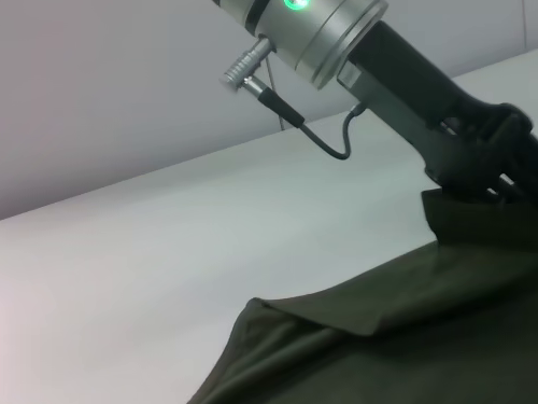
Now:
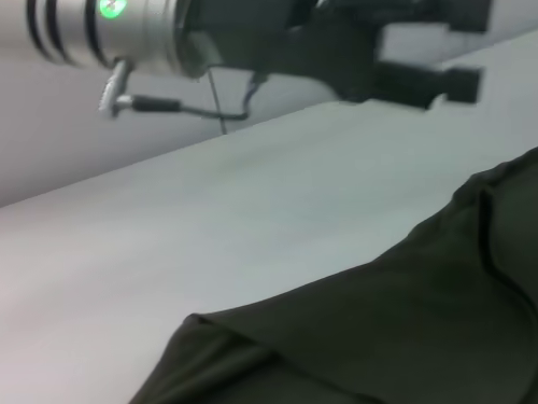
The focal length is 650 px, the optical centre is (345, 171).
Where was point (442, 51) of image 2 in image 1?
[499, 50]
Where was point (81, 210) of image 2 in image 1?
[143, 200]
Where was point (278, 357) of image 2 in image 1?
[345, 344]
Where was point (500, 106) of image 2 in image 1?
out of view
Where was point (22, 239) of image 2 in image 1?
[87, 226]
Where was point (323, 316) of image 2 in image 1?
[390, 305]
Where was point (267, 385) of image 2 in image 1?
[336, 370]
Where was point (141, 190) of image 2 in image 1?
[201, 181]
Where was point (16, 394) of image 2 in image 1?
[87, 373]
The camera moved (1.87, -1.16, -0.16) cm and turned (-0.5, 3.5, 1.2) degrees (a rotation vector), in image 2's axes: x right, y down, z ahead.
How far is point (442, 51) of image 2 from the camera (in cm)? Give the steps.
Same point in image 1: (499, 50)
Lens distortion: small
With the camera's turn undone = (499, 50) rotated by (0.5, -3.5, -1.2) degrees = (455, 43)
Shift in x = 455 - 442 = 13 px
Pixels from centre = 455 - 345 = 110 px
Depth = (focal length · move right - pixels from centre · move ahead) / shift = (650 · 1.87 - 110 · (-0.16)) / 13 = (1215.5 - (-17.6)) / 13 = 1233.1 / 13 = 94.9 cm
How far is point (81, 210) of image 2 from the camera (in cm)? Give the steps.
Same point in image 1: (143, 200)
Lens distortion: small
With the camera's turn undone = (143, 200) rotated by (0.5, -3.5, -1.2) degrees = (99, 200)
Shift in x = 99 - 81 = 18 px
Pixels from centre = 99 - 345 = -246 px
Depth = (focal length · move right - pixels from centre · move ahead) / shift = (650 · 1.87 - (-246) · (-0.16)) / 18 = (1215.5 - 39.36) / 18 = 1176.14 / 18 = 65.3 cm
